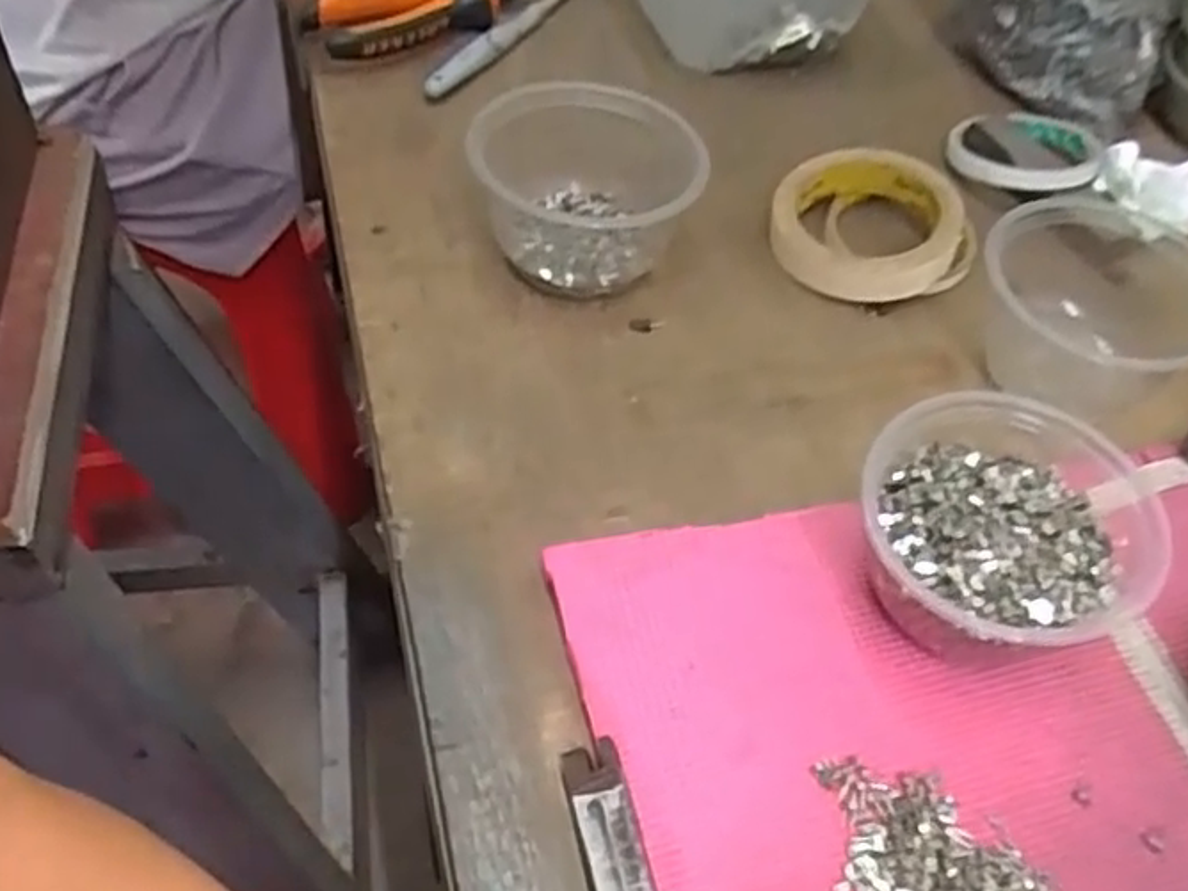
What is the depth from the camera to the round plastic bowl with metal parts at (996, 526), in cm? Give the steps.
Opposite edges: (862, 531), (1172, 531)
True size parallel to the image plane ≈ 12.5 cm
Size in pixels = 1172 − 862 = 310 px
Focal length ≈ 1090 px
Depth = focal length × true size / size in pixels = 1090 × 12.5 / 310 = 44.0 cm
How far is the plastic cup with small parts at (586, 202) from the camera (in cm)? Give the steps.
Opposite edges: (466, 159), (710, 159)
True size parallel to the image plane ≈ 12.5 cm
Size in pixels = 710 − 466 = 244 px
Depth = focal length × true size / size in pixels = 1090 × 12.5 / 244 = 55.8 cm
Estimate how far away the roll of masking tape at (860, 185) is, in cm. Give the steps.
Opposite edges: (769, 232), (975, 234)
True size parallel to the image plane ≈ 11.1 cm
Size in pixels = √((975 − 769)² + (234 − 232)²) = 206 px
Depth = focal length × true size / size in pixels = 1090 × 11.1 / 206 = 58.7 cm
